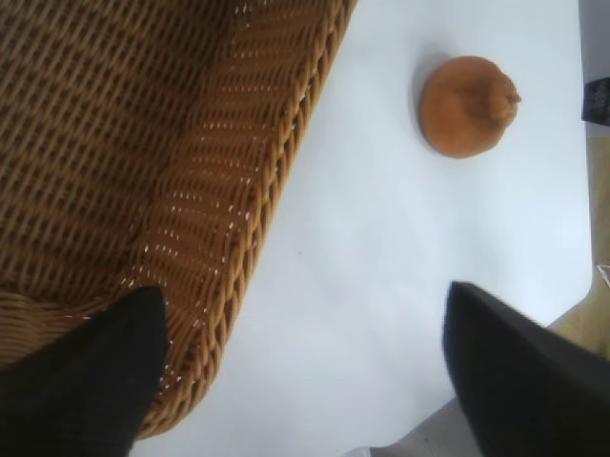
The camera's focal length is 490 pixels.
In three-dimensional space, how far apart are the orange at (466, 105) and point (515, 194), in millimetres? 163 millimetres
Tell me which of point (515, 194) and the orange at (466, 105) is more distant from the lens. point (515, 194)
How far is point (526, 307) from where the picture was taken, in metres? 0.57 metres
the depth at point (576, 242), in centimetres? 62 centimetres
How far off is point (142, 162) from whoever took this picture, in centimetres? 29 centimetres
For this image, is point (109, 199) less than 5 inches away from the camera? no
